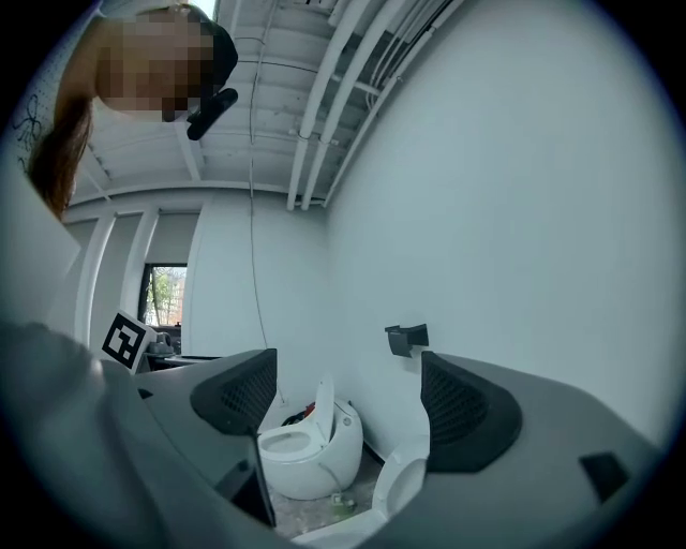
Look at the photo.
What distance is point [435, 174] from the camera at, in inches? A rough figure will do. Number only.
23
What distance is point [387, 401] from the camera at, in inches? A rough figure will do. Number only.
32
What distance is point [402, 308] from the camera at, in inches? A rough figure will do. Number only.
31
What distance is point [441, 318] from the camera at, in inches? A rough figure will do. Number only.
23
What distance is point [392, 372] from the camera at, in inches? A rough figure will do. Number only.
32
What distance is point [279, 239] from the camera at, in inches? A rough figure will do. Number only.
67
